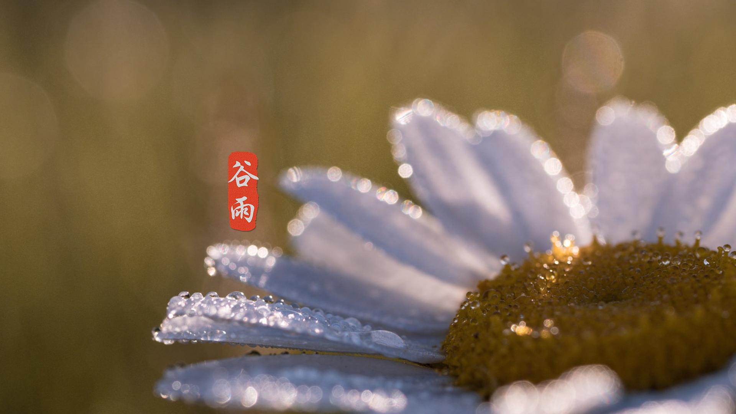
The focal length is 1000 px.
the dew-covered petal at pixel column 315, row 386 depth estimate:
0.054 m
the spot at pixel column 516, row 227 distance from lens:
0.079 m
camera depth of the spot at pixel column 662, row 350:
0.058 m
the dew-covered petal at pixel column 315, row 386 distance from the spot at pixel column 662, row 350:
0.020 m
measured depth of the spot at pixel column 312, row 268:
0.075 m
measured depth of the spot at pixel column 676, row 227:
0.076 m
